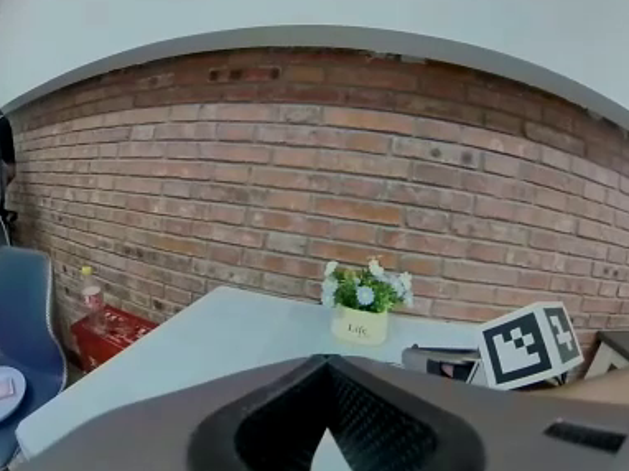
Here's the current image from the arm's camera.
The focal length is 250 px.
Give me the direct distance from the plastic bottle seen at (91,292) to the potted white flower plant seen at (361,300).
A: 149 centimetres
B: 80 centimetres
B
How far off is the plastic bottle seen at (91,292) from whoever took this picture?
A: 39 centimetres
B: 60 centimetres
B
